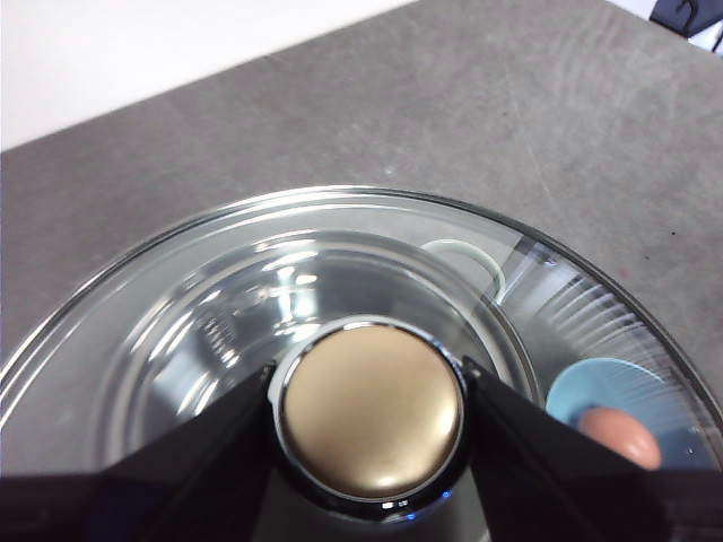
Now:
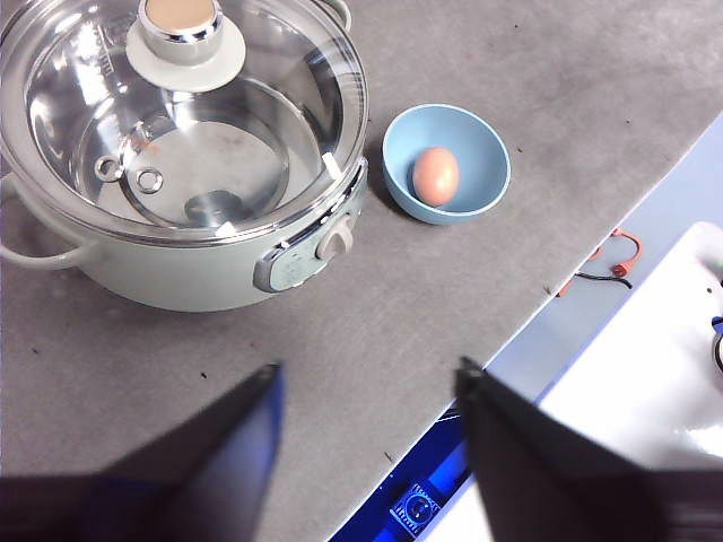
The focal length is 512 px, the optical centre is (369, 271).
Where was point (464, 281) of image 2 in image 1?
out of view
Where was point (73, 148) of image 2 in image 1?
hidden
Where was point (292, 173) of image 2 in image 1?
hidden
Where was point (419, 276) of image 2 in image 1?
out of view
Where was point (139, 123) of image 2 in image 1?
hidden
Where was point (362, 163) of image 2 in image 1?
hidden
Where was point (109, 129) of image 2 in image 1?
hidden
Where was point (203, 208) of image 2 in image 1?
hidden
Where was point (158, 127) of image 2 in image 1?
hidden
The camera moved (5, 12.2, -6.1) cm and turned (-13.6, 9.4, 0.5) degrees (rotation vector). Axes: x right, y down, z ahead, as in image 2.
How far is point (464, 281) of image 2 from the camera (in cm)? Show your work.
In image 1: out of view, so can't triangulate
Depth ~ 47.5 cm
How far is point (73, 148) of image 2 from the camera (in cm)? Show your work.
In image 1: hidden, so can't triangulate
Depth ~ 36.3 cm
